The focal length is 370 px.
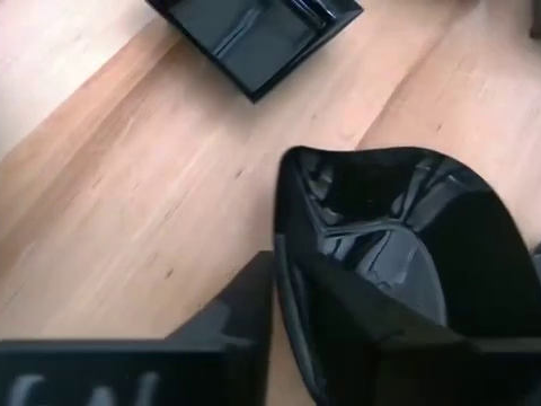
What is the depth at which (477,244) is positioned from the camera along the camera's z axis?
11.6 cm

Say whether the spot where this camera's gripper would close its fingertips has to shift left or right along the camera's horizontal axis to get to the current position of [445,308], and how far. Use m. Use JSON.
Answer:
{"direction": "right", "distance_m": 0.046}

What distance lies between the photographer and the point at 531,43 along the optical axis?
0.180 metres

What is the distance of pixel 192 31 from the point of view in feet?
0.420

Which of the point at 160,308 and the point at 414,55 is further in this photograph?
the point at 414,55

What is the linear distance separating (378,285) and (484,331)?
0.037 metres

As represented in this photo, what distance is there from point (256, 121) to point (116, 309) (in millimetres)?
82

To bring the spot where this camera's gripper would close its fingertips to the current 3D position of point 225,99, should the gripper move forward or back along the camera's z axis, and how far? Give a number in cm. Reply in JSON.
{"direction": "forward", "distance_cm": 2.8}

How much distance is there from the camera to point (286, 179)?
0.108m

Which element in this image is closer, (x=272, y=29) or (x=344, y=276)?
(x=344, y=276)

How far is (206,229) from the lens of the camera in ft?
0.408

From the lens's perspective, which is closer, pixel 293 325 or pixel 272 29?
pixel 293 325

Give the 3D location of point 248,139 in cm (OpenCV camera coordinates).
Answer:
(-0.8, -2.4, 13.6)

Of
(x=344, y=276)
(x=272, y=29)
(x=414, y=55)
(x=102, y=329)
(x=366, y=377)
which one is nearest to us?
(x=366, y=377)

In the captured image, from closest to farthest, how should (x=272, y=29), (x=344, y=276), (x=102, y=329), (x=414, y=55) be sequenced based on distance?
(x=344, y=276)
(x=102, y=329)
(x=272, y=29)
(x=414, y=55)

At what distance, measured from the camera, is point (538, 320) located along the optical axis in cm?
11.5

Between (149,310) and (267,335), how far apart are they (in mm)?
51

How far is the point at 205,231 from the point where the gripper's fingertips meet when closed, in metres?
0.033

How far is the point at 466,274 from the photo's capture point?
113 millimetres

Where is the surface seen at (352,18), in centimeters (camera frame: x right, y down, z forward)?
(3.2, -7.3, 14.5)

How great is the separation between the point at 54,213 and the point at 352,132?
0.365ft

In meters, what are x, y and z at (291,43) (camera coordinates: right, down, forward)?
(0.008, -0.060, 0.137)

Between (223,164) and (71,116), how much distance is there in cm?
5.5

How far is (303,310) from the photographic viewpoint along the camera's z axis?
0.095 meters

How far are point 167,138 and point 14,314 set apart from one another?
73 mm

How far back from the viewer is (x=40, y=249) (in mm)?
111

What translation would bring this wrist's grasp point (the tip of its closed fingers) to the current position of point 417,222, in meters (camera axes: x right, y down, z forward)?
(0.039, -0.014, 0.003)
